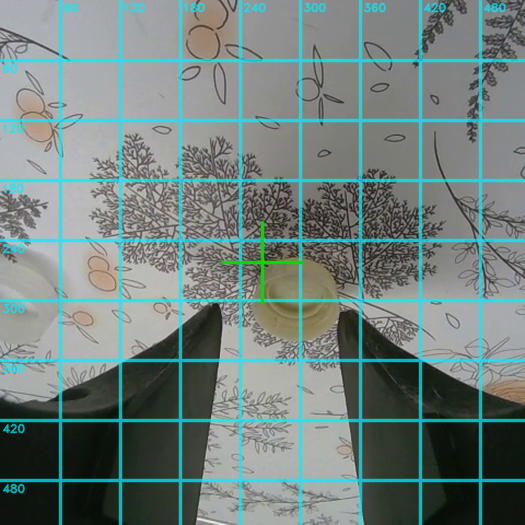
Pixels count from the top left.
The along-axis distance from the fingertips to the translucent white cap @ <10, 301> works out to 1.5cm.
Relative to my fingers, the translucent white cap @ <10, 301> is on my left.
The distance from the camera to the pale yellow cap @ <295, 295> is 15.5cm.
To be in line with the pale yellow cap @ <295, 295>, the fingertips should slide 0.6cm right.
